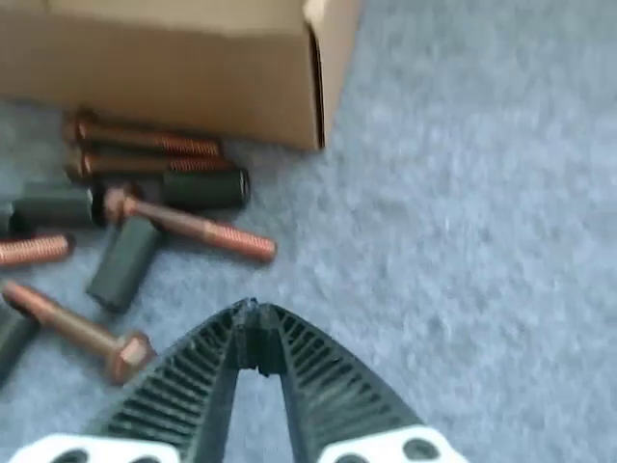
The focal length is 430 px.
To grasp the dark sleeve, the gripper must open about 19 mm.
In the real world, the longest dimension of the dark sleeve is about 38 mm.
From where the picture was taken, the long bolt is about 185 mm away.
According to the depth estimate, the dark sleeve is 174 mm from the camera.
